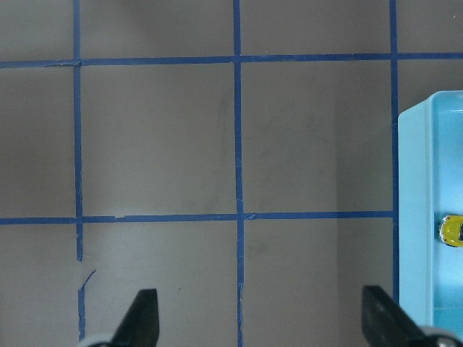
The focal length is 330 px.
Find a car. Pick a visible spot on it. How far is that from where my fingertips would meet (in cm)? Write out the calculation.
Where the fingertips would meet: at (258, 297), depth ≈ 16.0 cm
Car: at (451, 229), depth ≈ 48.7 cm
Ahead = object depth − fingertip depth = 48.7 − 16.0 = 32.7 cm
Right of the fingertips ≈ 30.4 cm
Down from the fingertips ≈ 2.5 cm
Distance = √(ahead² + right² + down²) = √(32.7² + 30.4² + 2.5²) = 44.7 cm
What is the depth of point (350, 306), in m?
0.52
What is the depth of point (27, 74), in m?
0.51
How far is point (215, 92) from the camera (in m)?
0.51
